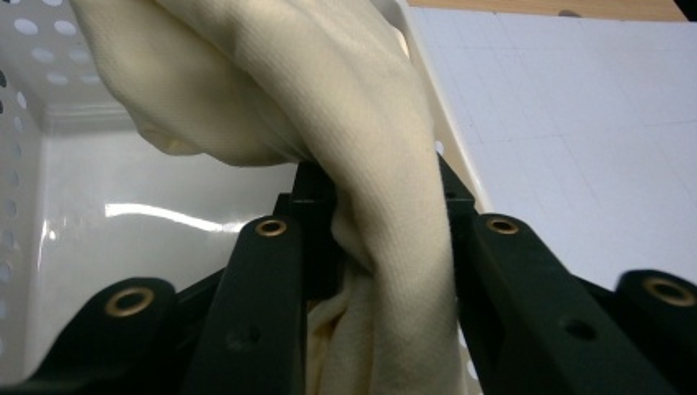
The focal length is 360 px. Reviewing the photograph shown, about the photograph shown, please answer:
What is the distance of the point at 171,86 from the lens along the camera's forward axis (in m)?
0.090

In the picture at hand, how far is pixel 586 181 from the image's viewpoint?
0.994ft

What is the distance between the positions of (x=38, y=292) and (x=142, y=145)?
0.293 ft

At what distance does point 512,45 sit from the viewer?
0.354 meters

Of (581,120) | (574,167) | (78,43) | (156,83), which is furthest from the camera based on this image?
(581,120)

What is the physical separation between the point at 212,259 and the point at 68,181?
0.087m

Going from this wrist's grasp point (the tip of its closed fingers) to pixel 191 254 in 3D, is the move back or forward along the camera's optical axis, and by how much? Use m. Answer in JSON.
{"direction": "forward", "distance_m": 0.085}

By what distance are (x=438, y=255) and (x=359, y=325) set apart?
0.026 metres

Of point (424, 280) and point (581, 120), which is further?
point (581, 120)

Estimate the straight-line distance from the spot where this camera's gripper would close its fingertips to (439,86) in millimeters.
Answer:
97

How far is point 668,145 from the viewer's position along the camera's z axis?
36.1 cm

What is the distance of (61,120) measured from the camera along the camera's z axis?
20.0cm

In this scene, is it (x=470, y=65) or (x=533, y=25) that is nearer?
(x=470, y=65)

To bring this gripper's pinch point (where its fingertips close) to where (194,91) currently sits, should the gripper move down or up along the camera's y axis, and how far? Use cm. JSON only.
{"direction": "up", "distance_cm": 2.3}

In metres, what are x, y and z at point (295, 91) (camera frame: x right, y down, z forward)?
(-0.011, -0.022, 0.074)

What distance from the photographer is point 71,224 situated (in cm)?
18.2

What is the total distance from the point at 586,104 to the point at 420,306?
0.370 m

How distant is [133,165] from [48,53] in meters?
0.065

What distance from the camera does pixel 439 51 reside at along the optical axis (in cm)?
31.9

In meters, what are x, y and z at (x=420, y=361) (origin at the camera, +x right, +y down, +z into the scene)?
(0.015, 0.034, 0.074)

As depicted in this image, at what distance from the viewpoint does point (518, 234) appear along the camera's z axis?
77 millimetres

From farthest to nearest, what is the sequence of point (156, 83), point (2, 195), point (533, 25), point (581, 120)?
point (533, 25)
point (581, 120)
point (2, 195)
point (156, 83)

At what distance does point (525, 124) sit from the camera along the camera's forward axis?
0.311 m

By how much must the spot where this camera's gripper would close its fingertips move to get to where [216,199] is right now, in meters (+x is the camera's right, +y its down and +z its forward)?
(-0.082, 0.006, 0.100)

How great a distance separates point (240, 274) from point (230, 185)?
15.8cm

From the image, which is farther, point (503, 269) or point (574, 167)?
point (574, 167)

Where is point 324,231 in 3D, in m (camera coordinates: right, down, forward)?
(-0.006, 0.008, 0.090)
